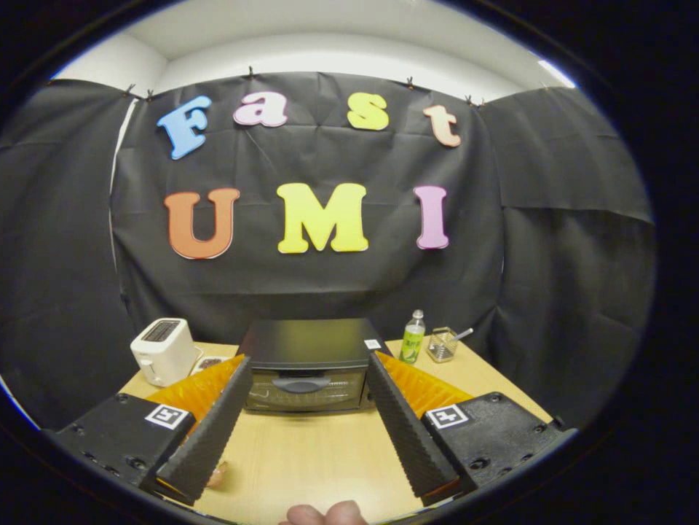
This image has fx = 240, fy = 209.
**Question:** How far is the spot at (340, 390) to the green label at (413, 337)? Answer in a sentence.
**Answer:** The straight-line distance between the spot at (340, 390) and the green label at (413, 337) is 313 millimeters.

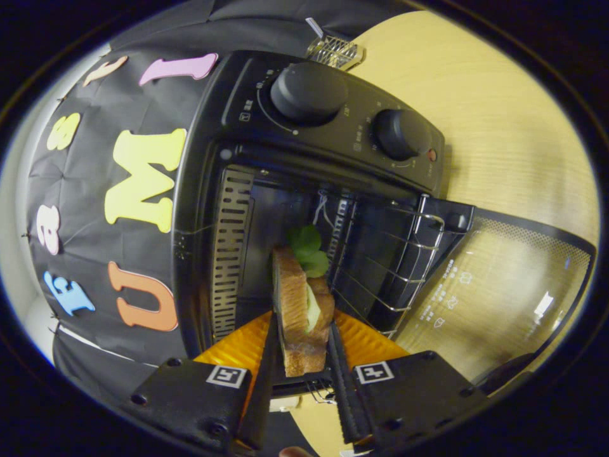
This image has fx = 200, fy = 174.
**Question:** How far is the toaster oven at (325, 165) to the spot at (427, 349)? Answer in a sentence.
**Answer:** The straight-line distance between the toaster oven at (325, 165) and the spot at (427, 349) is 209 millimeters.

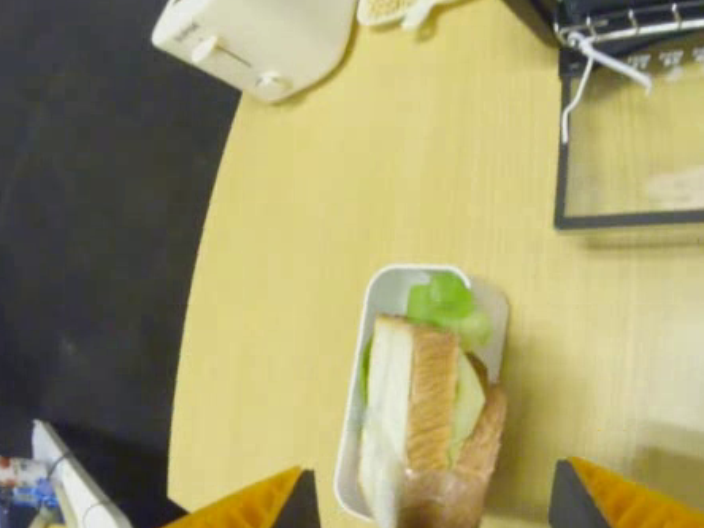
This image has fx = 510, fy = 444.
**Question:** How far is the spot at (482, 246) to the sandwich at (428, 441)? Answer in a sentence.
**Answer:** The straight-line distance between the spot at (482, 246) and the sandwich at (428, 441) is 204 millimeters.

